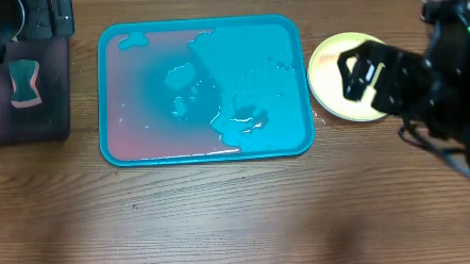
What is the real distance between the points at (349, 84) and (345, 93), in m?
0.012
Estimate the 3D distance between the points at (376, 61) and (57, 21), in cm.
35.1
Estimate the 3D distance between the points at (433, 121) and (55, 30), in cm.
40.7
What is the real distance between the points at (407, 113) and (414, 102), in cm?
2.9
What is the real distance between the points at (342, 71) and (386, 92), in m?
0.074
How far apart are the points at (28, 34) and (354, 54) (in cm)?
36.3
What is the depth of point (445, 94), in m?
0.464
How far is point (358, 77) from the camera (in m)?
0.515
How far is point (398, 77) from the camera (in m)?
0.501
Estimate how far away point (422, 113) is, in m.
0.483
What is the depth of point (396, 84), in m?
0.503
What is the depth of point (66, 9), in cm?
54.6
